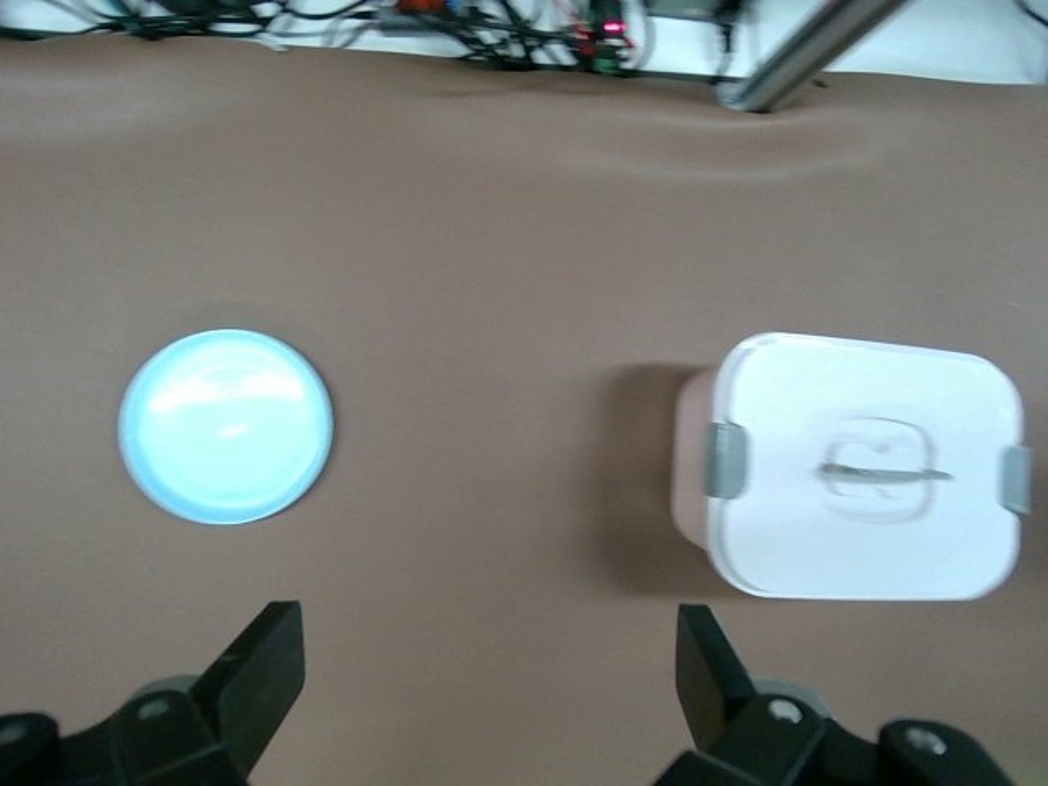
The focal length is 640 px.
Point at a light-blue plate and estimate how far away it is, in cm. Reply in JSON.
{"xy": [226, 424], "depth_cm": 61.4}
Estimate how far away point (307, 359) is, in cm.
63.5
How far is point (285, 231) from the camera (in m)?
0.64
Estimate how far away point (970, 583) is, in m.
0.60
